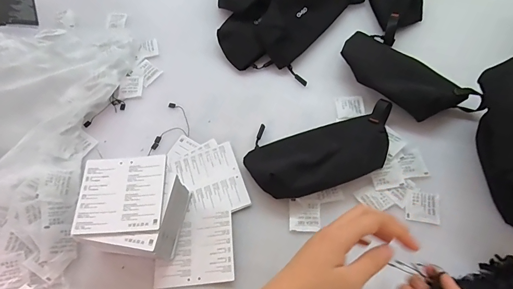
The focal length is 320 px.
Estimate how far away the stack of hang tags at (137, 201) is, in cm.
40.3
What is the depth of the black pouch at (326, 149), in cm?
44.0
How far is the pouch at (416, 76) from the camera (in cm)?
49.0
